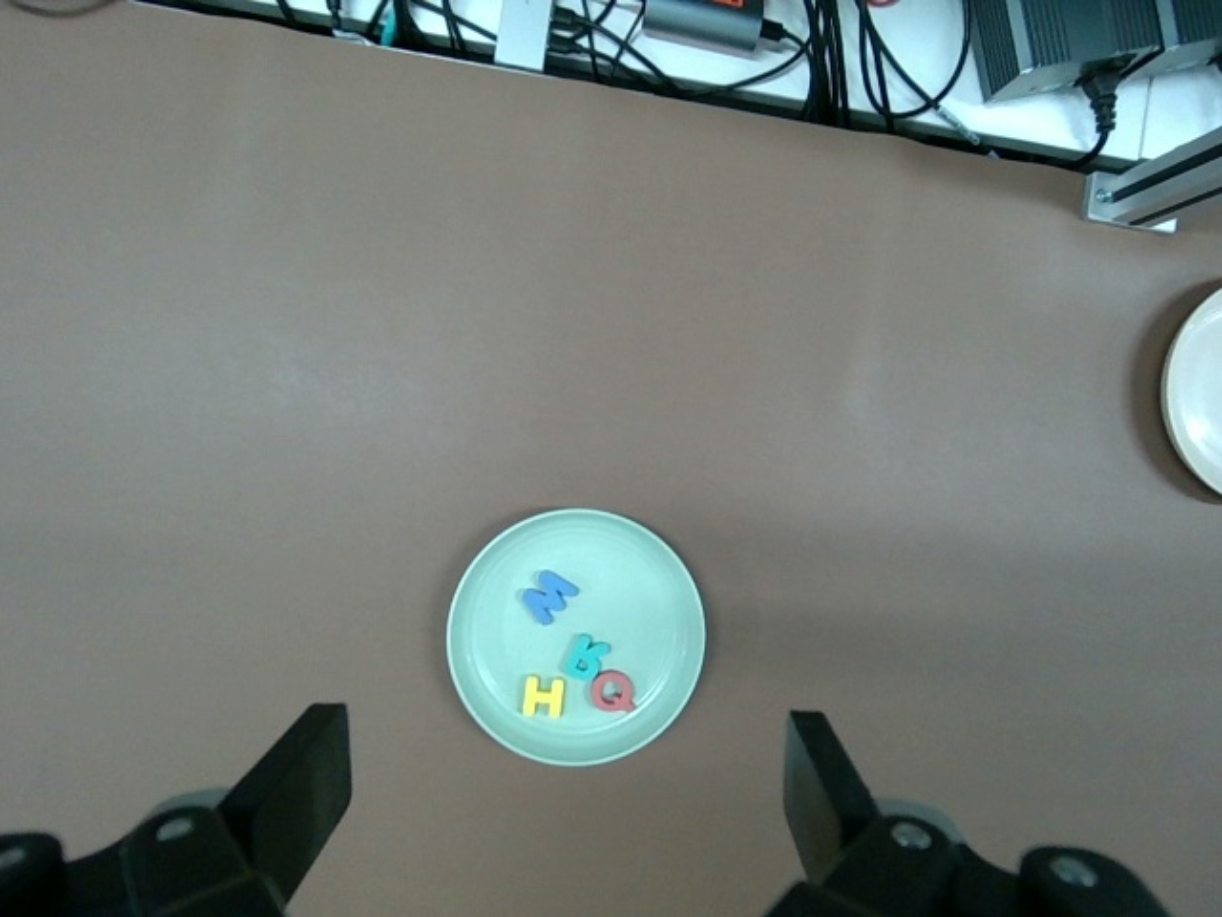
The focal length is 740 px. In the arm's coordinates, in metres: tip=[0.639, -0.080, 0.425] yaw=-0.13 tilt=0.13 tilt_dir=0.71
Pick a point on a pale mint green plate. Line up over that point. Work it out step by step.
Pale mint green plate: pixel (638, 600)
Spot straight below the gripper: (558, 551)
Gap right in the picture ≈ 0.064 m
Gap up in the picture ≈ -0.041 m
Picture right, in the arm's axes = (cos(yaw), sin(yaw)) = (cos(-0.13), sin(-0.13)) = (0.992, -0.130)
Picture up, in the arm's axes = (-sin(yaw), cos(yaw)) = (0.130, 0.992)
Move = gap right × picture right + gap up × picture up = 0.064 × (0.992, -0.130) + (-0.041) × (0.130, 0.992) = (0.058, -0.049) m
Target = tip + move = (0.639, -0.080) + (0.058, -0.049) = (0.697, -0.129) m
Length of the move = √(0.058² + (-0.049)²) = 0.076 m
Lined up to begin with (within 0.02 m)? 0.076 ≥ 0.02, so no
